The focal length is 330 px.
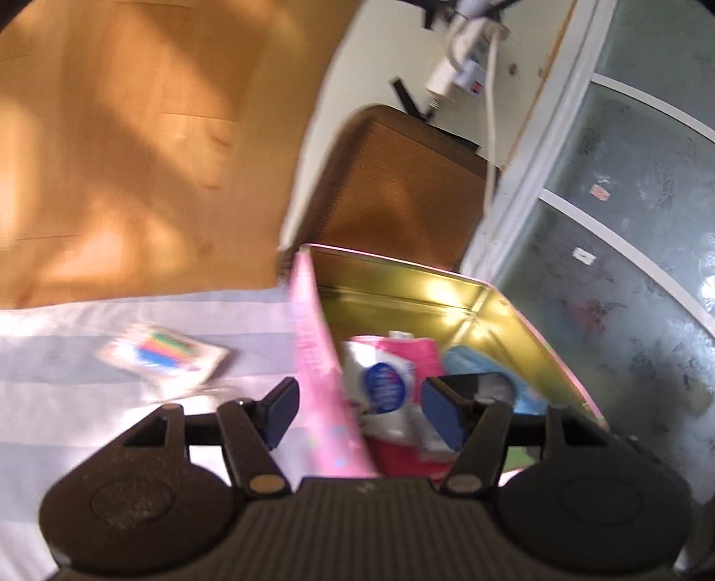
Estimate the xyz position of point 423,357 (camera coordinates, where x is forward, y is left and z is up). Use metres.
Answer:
(0.363, -0.063, -0.055)

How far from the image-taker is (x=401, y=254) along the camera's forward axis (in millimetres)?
562

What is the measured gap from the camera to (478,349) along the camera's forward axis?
474mm

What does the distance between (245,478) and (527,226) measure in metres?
0.66

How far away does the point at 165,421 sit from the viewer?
79 millimetres

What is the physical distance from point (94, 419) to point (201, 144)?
0.29 metres

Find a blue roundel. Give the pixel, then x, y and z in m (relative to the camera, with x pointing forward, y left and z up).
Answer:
(384, 385), at (0.297, -0.017, -0.070)

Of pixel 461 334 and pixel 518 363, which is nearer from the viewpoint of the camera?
pixel 518 363

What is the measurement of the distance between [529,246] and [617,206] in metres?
0.20

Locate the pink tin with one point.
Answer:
[393,290]

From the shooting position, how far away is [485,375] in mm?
320

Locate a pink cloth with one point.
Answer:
[415, 352]

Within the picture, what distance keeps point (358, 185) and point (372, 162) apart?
0.120ft

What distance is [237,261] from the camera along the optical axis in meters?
0.42

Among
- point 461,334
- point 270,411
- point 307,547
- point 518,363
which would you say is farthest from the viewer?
point 461,334

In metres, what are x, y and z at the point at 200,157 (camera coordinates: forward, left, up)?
(0.314, 0.185, 0.167)

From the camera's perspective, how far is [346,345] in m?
0.33

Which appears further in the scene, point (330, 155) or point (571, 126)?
point (571, 126)

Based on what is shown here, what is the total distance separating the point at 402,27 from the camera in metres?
0.32

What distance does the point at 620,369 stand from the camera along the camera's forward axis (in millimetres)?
446

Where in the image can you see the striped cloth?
[66, 358]
